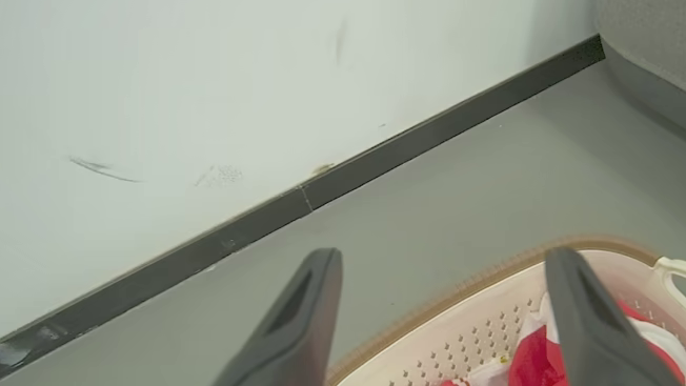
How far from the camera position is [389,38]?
54.7 cm

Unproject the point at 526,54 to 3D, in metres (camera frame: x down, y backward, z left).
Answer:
(-0.182, -0.640, -0.236)

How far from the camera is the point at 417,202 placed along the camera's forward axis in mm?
604

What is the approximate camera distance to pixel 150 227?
1.918 ft

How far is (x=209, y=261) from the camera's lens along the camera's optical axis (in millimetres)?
625

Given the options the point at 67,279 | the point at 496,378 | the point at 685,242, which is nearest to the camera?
the point at 496,378

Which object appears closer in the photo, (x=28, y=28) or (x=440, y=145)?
(x=28, y=28)

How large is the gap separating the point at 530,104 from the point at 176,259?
475 mm

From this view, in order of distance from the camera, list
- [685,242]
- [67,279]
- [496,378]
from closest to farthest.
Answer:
[496,378] < [685,242] < [67,279]

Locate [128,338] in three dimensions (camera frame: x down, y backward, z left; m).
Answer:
(0.151, -0.584, 0.218)

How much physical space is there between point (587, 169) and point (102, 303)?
55.8 cm

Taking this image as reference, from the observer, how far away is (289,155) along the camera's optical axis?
23.43 inches

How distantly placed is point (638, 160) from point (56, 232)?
0.618m

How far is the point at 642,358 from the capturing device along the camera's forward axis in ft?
0.226

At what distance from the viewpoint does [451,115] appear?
2.135 feet

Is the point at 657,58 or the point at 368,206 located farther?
the point at 368,206

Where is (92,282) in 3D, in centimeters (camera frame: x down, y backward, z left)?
(9.4, -59.9, 25.9)

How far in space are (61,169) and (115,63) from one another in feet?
0.370

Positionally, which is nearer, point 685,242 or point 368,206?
point 685,242

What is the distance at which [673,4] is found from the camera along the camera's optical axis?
16.99 inches

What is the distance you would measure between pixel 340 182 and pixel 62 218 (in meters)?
0.278

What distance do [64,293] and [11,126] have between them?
0.669ft

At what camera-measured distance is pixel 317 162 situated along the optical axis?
61.7cm
